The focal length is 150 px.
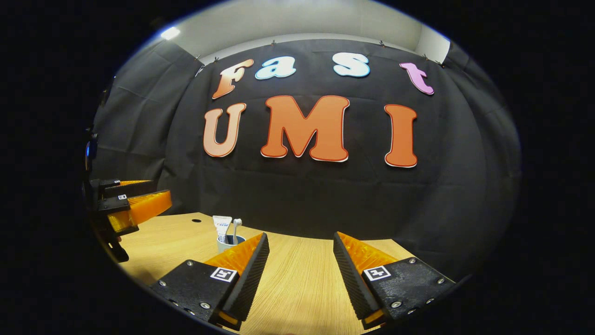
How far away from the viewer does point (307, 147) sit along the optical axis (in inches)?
22.85

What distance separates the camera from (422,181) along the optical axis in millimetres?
475

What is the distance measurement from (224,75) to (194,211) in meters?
1.01

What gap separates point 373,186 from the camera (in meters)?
0.53

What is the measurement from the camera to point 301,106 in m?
0.58

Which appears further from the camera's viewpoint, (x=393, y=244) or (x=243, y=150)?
(x=243, y=150)

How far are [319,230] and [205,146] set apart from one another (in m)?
0.76

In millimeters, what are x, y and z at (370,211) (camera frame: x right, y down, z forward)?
(298, 185, 539)

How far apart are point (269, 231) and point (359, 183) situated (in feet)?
1.55

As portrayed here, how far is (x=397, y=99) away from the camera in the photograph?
478 mm

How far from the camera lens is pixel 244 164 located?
650mm

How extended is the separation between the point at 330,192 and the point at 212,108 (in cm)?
83.0

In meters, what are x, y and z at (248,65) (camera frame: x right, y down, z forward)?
(-0.301, -0.724, 0.643)

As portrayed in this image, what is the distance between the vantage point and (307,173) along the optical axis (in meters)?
0.59

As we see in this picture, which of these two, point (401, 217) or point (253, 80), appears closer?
point (401, 217)

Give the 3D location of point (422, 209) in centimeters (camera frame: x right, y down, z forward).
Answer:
(56.4, 19.5, 47.7)

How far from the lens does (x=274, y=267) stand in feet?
1.11

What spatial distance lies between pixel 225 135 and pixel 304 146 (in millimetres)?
411

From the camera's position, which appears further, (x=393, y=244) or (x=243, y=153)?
(x=243, y=153)

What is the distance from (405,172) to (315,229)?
469 mm

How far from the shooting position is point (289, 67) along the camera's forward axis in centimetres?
58.8
